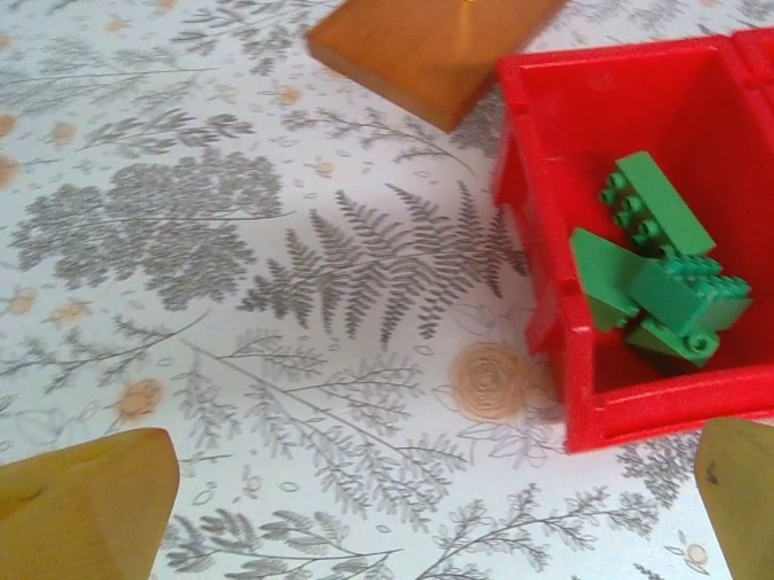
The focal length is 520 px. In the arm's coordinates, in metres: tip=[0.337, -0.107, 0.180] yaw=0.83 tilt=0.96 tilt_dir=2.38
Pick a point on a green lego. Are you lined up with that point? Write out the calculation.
Green lego: at (648, 205)
Spot straight below the gripper: (427, 509)
Error right in the picture ≈ 0.117 m
Error up in the picture ≈ 0.138 m
Picture right, in the arm's axes = (cos(yaw), sin(yaw)) = (cos(0.83), sin(0.83)) = (0.675, 0.738)
Picture up, in the arm's axes = (-sin(yaw), cos(yaw)) = (-0.738, 0.675)
Move = error right × picture right + error up × picture up = 0.117 × (0.675, 0.738) + 0.138 × (-0.738, 0.675) = (-0.023, 0.179) m
New position = tip + move = (0.337, -0.107) + (-0.023, 0.179) = (0.314, 0.072) m
Distance to move = √((-0.023)² + 0.179²) = 0.180 m
Lined up (within 0.02 m)? 0.180 ≥ 0.02, so no
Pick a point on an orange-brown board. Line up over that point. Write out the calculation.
Orange-brown board: at (425, 47)
Spot straight below the gripper: (427, 509)
Error right in the picture ≈ 0.003 m
Error up in the picture ≈ 0.274 m
Picture right, in the arm's axes = (cos(yaw), sin(yaw)) = (cos(0.83), sin(0.83)) = (0.675, 0.738)
Picture up, in the arm's axes = (-sin(yaw), cos(yaw)) = (-0.738, 0.675)
Move = error right × picture right + error up × picture up = 0.003 × (0.675, 0.738) + 0.274 × (-0.738, 0.675) = (-0.200, 0.187) m
New position = tip + move = (0.337, -0.107) + (-0.200, 0.187) = (0.137, 0.080) m
Distance to move = √((-0.200)² + 0.187²) = 0.274 m
Lined up before moving (within 0.02 m)? 0.274 ≥ 0.02, so no
